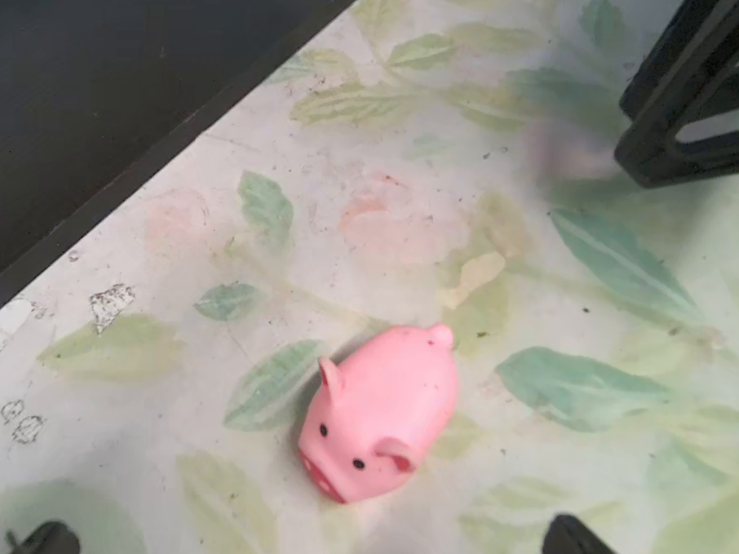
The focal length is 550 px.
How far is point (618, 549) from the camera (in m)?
0.137
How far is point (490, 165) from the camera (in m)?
0.212
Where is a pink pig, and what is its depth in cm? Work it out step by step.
Pixel: (382, 407)
Opposite edges: (305, 422), (455, 406)
Span in pixels = sqrt((455 - 305)^2 + (422 - 406)^2) = 151 px
Actual span: about 4.0 cm
Distance from the camera = focal length * actual span / span in pixels = 550 * 4.0 / 151 = 14.6 cm
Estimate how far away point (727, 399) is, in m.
0.160
